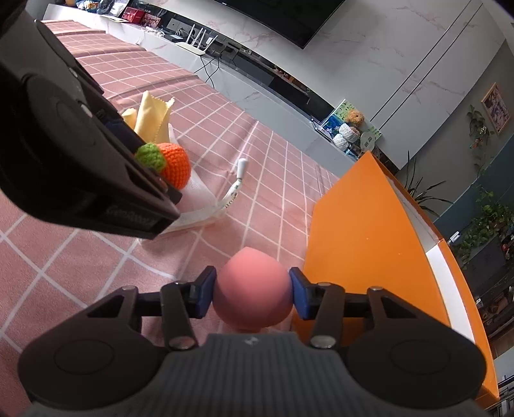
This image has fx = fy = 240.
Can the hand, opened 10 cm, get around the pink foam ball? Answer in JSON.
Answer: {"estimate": true}
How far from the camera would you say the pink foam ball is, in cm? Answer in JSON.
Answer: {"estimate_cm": 11.1}
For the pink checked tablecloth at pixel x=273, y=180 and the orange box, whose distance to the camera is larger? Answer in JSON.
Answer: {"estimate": "pink checked tablecloth"}
